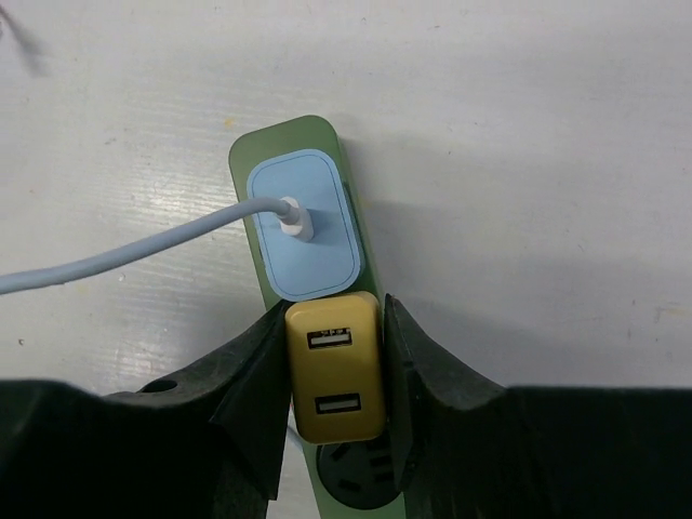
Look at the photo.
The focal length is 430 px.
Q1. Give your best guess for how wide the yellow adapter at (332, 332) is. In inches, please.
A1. 0.9 in.

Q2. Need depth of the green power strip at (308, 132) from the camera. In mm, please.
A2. 149 mm.

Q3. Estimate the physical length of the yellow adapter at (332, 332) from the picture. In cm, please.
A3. 4.0 cm.

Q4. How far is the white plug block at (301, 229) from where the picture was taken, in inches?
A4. 4.5 in.

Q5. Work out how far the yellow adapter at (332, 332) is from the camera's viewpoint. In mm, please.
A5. 117 mm.

